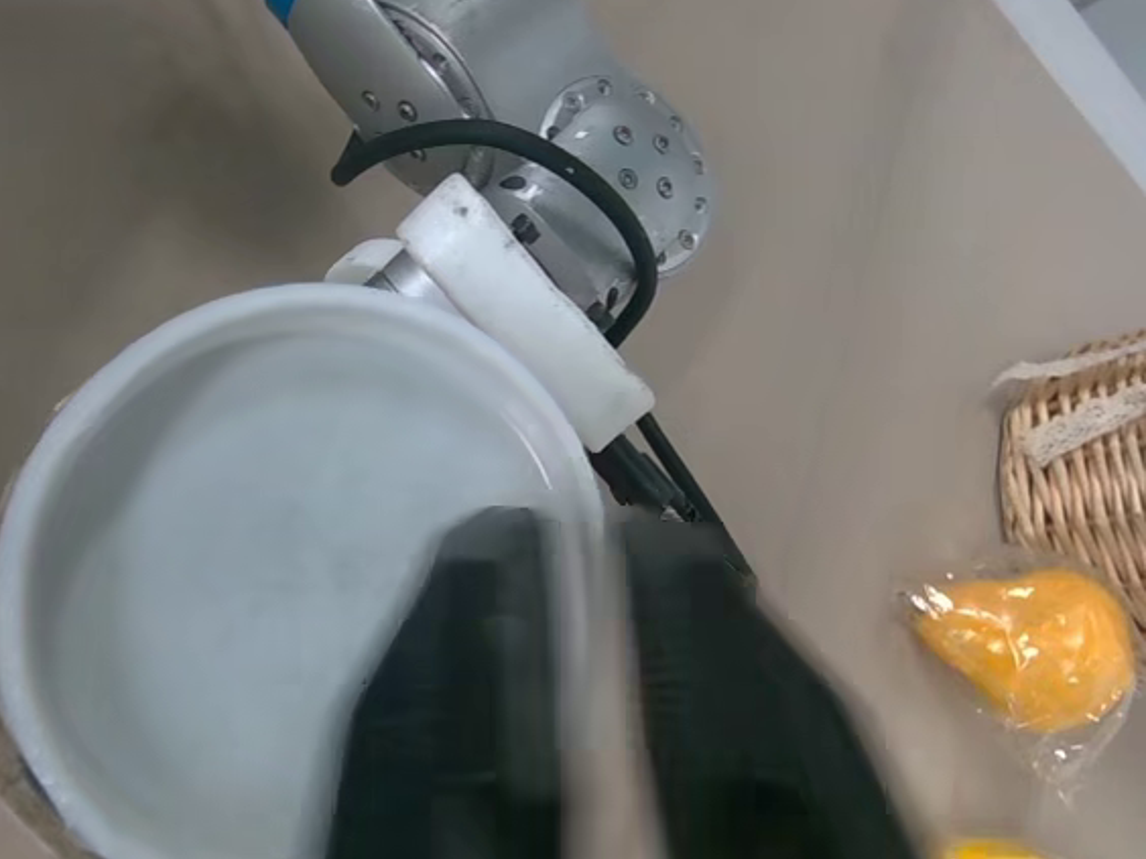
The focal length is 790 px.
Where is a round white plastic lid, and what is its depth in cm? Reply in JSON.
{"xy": [226, 516], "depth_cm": 9.9}
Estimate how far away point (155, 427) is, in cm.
9.5
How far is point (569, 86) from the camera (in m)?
0.202
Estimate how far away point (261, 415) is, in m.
0.101
